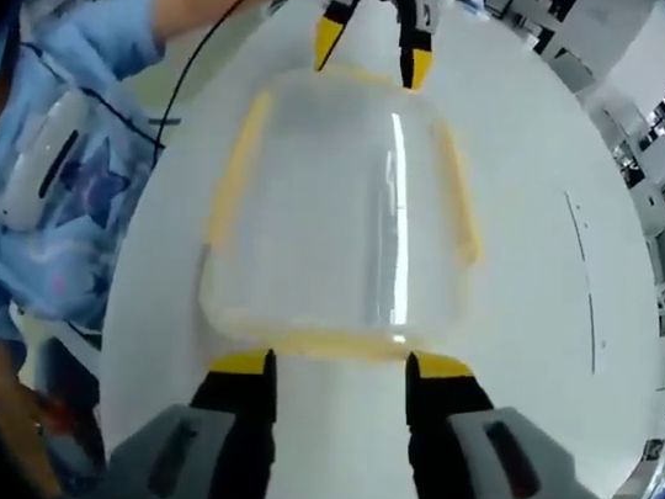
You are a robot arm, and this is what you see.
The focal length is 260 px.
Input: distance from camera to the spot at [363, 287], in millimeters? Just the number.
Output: 199
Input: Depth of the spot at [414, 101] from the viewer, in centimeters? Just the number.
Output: 29.7
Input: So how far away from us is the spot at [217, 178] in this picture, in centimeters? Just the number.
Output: 21.7
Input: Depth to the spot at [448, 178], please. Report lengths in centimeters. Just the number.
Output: 25.3
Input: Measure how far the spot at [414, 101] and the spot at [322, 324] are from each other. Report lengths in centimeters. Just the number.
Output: 30.2
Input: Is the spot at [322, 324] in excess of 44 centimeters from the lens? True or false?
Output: False.
